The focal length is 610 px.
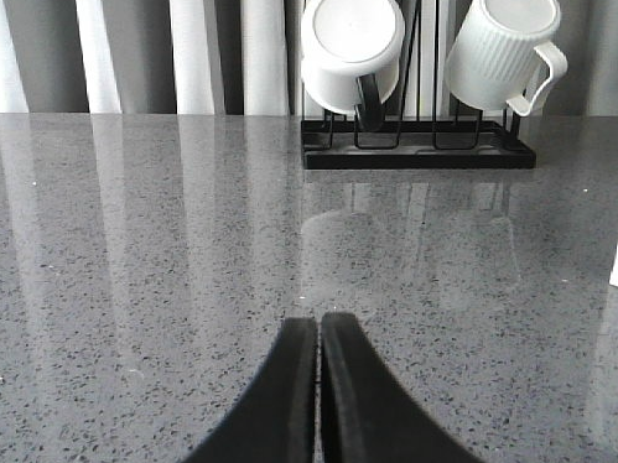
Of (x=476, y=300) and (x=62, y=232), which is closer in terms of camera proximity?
(x=476, y=300)

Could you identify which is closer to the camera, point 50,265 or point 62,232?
point 50,265

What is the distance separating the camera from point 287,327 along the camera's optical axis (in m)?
0.108

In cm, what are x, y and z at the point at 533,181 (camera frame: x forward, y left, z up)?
(54.1, -20.2, 4.5)

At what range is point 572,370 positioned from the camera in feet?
0.977

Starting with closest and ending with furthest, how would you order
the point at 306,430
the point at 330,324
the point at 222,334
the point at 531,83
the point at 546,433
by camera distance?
the point at 306,430 → the point at 330,324 → the point at 546,433 → the point at 222,334 → the point at 531,83

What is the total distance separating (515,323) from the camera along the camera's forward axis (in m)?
0.335

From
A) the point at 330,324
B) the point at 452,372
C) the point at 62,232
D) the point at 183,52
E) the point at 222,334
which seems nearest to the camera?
the point at 330,324

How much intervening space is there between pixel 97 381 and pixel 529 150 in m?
0.450

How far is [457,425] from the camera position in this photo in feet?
0.869

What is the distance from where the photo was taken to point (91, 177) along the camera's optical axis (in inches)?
21.58

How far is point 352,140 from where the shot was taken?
0.646m

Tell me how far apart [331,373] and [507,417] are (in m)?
0.204

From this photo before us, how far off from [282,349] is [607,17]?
2.551 ft

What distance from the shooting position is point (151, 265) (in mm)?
397

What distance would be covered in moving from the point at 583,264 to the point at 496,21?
0.224 m

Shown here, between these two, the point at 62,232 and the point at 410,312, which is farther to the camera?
the point at 62,232

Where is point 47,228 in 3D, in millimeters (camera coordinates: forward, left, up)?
(451, 189, 3)

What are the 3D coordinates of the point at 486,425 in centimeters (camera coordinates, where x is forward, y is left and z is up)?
(26.5, -7.6, -8.3)

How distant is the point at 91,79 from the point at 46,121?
7.3 centimetres

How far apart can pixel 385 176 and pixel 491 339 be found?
0.259 metres

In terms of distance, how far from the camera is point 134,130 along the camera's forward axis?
0.683 meters

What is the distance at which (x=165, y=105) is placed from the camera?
77.6 centimetres
